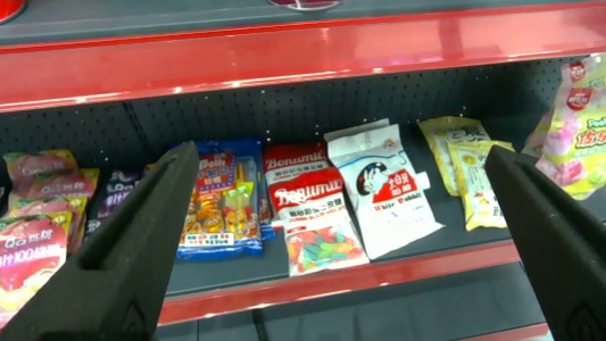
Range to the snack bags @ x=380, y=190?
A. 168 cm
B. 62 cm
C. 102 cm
B

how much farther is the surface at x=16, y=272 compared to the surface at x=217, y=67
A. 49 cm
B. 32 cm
B

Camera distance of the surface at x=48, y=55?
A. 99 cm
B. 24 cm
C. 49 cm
B

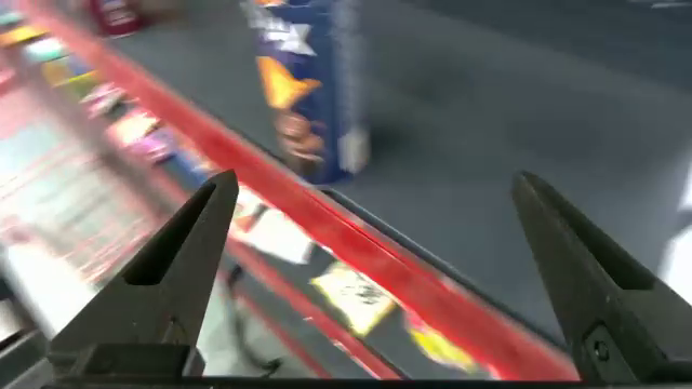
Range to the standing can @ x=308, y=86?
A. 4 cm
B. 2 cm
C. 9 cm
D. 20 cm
D

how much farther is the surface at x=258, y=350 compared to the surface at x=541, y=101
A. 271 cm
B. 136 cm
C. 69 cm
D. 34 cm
C

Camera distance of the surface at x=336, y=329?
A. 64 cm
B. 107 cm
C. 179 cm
A

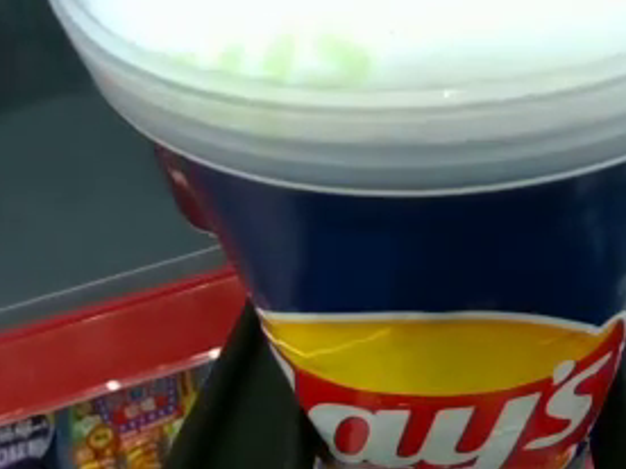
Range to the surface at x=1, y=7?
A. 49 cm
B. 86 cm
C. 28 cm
A

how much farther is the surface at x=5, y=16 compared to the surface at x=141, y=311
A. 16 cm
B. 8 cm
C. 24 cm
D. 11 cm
A

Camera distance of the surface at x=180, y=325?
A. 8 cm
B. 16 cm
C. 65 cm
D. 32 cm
D

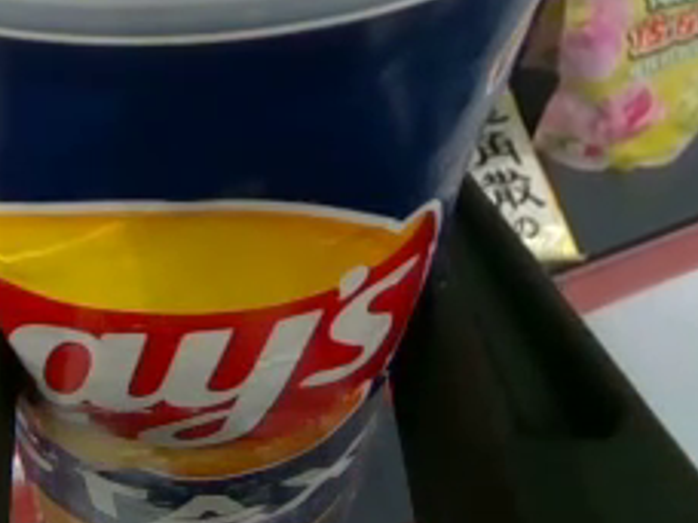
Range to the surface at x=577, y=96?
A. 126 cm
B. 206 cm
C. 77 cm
C

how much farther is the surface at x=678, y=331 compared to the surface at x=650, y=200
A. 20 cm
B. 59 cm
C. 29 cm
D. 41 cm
B

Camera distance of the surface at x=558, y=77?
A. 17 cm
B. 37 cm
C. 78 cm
C

